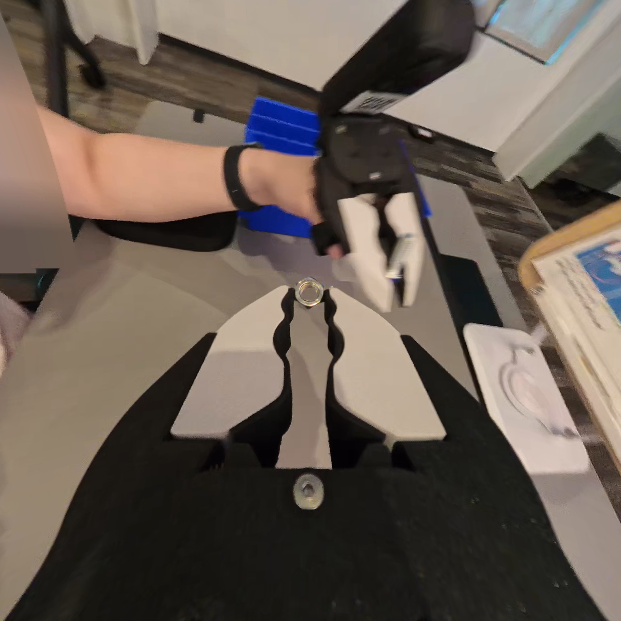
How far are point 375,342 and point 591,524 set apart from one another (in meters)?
0.52

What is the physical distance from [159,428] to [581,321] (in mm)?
419

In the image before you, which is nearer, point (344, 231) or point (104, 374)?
point (344, 231)

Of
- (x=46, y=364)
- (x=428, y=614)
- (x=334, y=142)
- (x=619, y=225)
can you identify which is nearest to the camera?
(x=428, y=614)

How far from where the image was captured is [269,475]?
5.1 centimetres

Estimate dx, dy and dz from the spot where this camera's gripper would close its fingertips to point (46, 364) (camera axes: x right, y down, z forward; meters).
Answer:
(-0.268, 0.064, 0.121)

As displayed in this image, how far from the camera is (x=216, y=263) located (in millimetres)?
378

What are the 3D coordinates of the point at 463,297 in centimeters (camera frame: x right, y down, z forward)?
(29.3, -2.6, 49.8)

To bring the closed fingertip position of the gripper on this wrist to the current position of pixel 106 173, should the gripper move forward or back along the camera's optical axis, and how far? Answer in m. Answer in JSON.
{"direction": "forward", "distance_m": 0.137}

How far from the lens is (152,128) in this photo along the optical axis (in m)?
0.47

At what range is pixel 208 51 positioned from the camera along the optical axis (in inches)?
81.63

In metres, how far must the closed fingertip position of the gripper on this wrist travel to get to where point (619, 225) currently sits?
0.40

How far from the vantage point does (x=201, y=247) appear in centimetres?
37.3

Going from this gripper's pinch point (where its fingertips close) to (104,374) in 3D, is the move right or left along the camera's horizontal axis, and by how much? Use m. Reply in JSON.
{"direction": "left", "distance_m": 0.216}

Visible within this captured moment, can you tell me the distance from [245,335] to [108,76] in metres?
2.46

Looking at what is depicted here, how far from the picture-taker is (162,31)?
1939 millimetres

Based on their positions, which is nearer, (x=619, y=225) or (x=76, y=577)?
(x=76, y=577)

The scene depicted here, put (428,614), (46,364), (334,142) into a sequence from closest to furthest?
(428,614), (334,142), (46,364)

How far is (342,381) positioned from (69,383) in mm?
318

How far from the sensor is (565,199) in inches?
115.89

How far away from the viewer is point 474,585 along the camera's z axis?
3.9 cm

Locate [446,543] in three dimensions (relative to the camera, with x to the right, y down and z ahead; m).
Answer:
(0.022, 0.038, 0.043)

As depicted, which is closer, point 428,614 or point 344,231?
point 428,614

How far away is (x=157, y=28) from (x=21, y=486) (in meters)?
2.91

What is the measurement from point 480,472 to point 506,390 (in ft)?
1.48

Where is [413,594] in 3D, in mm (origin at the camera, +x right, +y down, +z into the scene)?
(15, 41, 38)

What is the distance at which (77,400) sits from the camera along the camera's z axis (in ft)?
0.85
